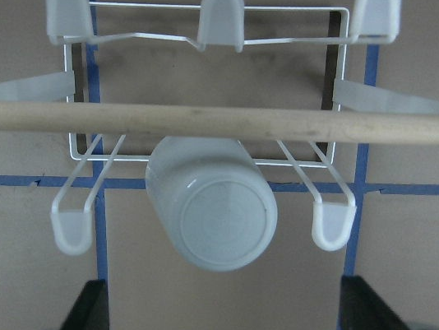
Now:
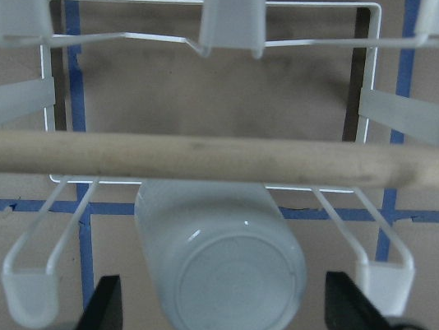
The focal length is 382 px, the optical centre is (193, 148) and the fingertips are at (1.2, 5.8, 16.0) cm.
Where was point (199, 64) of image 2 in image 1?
[198, 59]
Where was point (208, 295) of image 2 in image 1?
[203, 226]
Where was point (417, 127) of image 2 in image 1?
[371, 107]
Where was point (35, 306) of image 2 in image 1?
[75, 238]
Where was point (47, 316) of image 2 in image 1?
[83, 246]
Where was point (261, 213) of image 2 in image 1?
[242, 166]
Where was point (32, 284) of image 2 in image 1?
[73, 220]
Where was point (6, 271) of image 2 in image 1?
[53, 211]
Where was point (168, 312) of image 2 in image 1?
[173, 239]
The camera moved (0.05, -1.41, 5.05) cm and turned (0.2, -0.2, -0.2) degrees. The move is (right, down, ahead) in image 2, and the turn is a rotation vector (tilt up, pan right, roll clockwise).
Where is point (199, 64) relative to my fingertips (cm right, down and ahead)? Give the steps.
Match in image 1: (198, 59)
Lens distortion: small
Without the rotation = (198, 59) rotated by (-0.2, 0.2, 0.2) degrees = (200, 60)
Shift in y = 60 - 64 = -4 px, too small to triangulate
Depth by eye ≈ 27.6 cm
Right of the camera = (x - centre x) * depth / focal length = (199 - 193) * 27.6 / 382 = 0.4 cm
Down from the camera = (y - centre y) * depth / focal length = (64 - 148) * 27.6 / 382 = -6.1 cm
Offset = (right, down, depth) - fingertips = (0.4, -6.1, 27.6) - (1.2, 5.8, 16.0) = (-0.8, -11.9, 11.6) cm
Between the fingers? no
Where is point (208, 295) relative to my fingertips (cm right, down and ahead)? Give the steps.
Match in image 1: (203, 226)
Lens distortion: small
Without the rotation = (203, 226) rotated by (-0.2, 0.2, 0.2) degrees = (204, 227)
Shift in y = 227 - 295 = -68 px
Pixels from centre = 227 - 148 = 79 px
Depth = (focal length * move down - pixels from centre * move ahead) / shift = (382 * (-1.41) - 79 * 5.05) / (-68) = (-538.62 - 398.95) / (-68) = -937.57 / (-68) = 13.8 cm
Right of the camera = (x - centre x) * depth / focal length = (208 - 193) * 13.8 / 382 = 0.5 cm
Down from the camera = (y - centre y) * depth / focal length = (295 - 148) * 13.8 / 382 = 5.3 cm
Offset = (right, down, depth) - fingertips = (0.5, 5.3, 13.8) - (1.2, 5.8, 16.0) = (-0.7, -0.5, -2.2) cm
Between the fingers? yes
